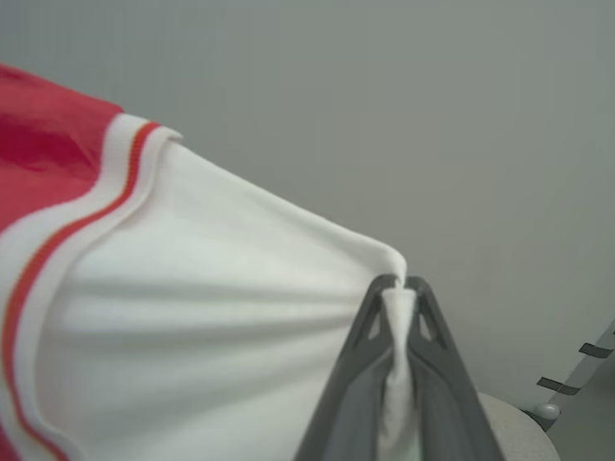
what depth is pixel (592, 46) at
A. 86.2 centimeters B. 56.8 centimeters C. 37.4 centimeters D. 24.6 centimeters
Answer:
C.
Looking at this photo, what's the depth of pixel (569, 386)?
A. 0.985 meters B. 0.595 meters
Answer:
B.
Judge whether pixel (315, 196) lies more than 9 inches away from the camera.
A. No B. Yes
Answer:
B.
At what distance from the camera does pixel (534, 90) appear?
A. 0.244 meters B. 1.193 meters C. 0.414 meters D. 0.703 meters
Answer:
C.
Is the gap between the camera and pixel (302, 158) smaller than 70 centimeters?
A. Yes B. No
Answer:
A.
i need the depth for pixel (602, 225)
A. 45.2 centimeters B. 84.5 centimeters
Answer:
A.
